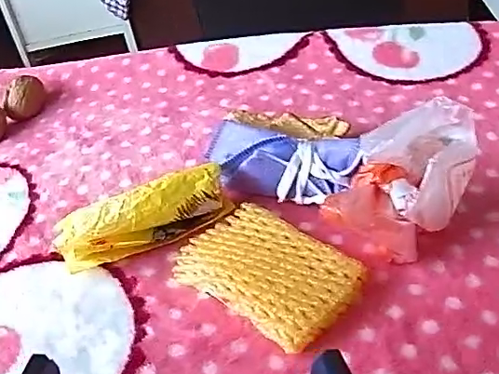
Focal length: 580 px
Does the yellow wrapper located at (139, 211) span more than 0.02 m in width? Yes
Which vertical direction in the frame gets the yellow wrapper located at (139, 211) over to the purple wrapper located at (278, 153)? up
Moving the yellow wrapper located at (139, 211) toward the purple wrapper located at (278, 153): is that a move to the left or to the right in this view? right
